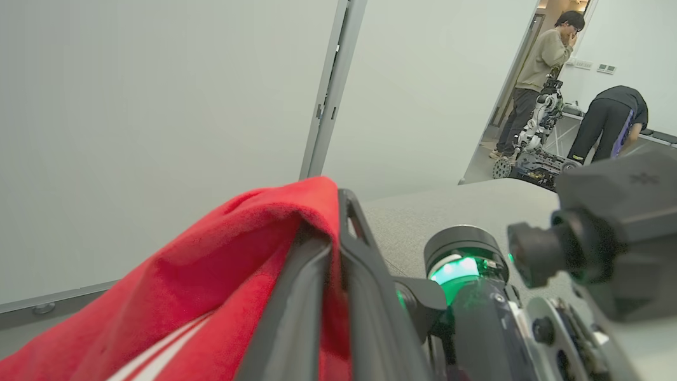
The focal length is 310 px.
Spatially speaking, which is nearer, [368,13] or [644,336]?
[644,336]

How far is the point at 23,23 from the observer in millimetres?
377

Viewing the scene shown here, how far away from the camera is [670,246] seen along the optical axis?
0.069 metres

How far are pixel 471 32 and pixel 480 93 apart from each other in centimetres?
29.3

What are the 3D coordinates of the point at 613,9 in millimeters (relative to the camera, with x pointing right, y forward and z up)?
(2875, 3140, 1883)

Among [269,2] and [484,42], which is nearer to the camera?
[269,2]

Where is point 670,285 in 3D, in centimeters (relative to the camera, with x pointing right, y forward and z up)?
(7.9, 7.3, -2.3)

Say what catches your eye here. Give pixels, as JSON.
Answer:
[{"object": "red cloth", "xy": [184, 300]}]

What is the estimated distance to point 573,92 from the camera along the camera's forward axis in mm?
3522

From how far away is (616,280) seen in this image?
76 millimetres

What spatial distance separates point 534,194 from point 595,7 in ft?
11.960

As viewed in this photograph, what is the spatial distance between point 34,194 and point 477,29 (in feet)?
4.218

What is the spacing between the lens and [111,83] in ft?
1.573

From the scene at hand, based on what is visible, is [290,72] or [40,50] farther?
[290,72]

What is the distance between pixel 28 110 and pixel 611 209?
64.2 centimetres

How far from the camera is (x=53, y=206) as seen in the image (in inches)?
19.66

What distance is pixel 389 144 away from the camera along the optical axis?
105.4cm

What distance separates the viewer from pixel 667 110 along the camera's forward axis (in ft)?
9.440
